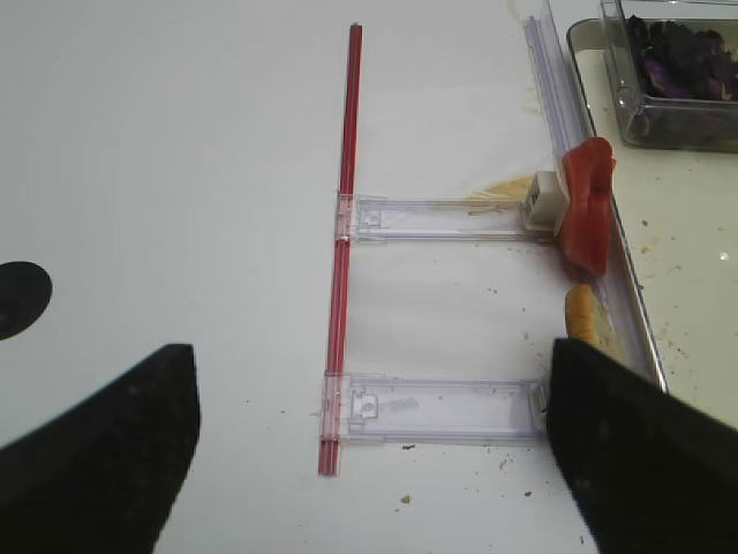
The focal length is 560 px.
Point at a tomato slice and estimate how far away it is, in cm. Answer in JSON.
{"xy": [588, 162], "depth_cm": 36.1}
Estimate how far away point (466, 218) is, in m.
0.409
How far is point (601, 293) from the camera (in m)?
0.370
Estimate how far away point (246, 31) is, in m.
0.533
